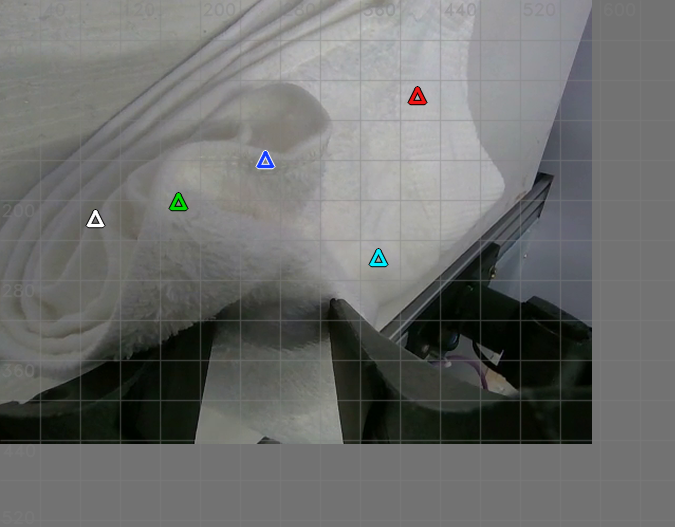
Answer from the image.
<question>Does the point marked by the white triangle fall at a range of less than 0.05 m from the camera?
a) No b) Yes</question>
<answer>a</answer>
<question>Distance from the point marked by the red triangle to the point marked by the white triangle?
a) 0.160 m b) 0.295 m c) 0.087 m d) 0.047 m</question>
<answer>a</answer>
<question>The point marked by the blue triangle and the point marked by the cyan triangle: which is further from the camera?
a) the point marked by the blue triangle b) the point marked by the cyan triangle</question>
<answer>b</answer>
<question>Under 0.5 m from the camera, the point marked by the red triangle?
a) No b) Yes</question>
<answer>b</answer>
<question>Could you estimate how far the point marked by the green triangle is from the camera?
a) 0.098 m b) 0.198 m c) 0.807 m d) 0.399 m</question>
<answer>a</answer>
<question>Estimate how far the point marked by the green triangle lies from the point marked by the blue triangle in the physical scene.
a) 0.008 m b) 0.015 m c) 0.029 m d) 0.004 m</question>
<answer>c</answer>
